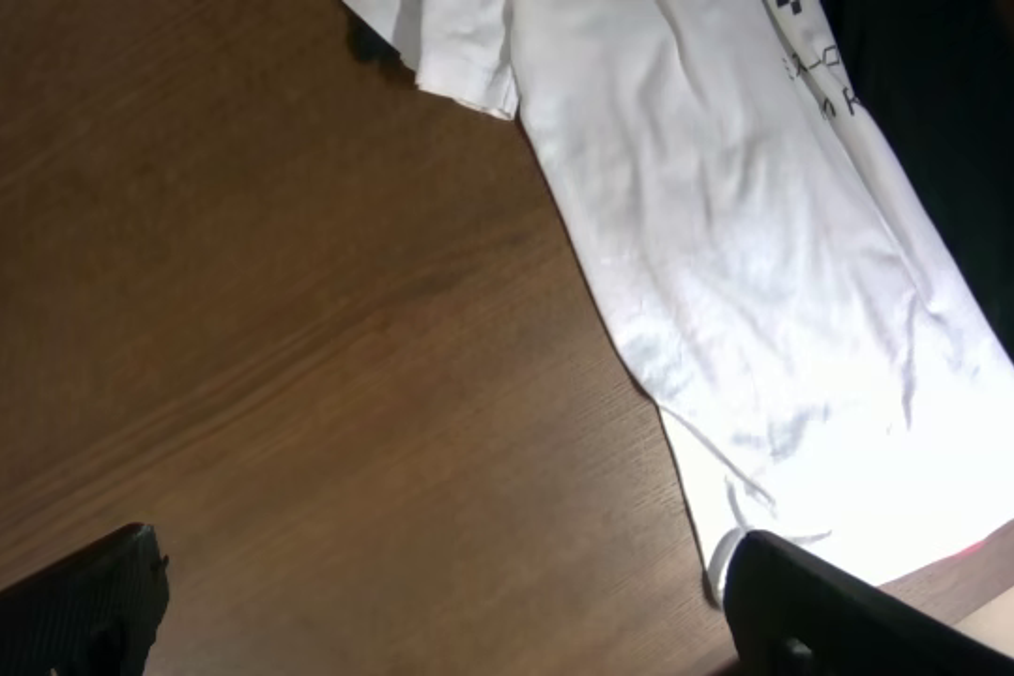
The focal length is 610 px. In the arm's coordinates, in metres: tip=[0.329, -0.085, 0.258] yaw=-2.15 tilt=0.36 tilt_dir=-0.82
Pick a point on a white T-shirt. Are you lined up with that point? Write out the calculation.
White T-shirt: pixel (857, 421)
Spot straight below the gripper: (408, 361)
Gap right in the image: about 0.282 m
Gap up in the image: about -0.040 m
Image right, in the arm's axes = (cos(yaw), sin(yaw)) = (cos(-2.15), sin(-2.15)) = (-0.547, -0.837)
Image up, in the arm's axes = (-sin(yaw), cos(yaw)) = (0.837, -0.547)
Move = gap right * image right + gap up * image up = 0.282 * (-0.547, -0.837) + (-0.040) * (0.837, -0.547) = (-0.188, -0.214) m
Target = tip + move = (0.329, -0.085) + (-0.188, -0.214) = (0.141, -0.299) m
Distance to move = sqrt((-0.188)^2 + (-0.214)^2) = 0.285 m
Lined up (within 0.02 m)? 0.285 >= 0.02, so no
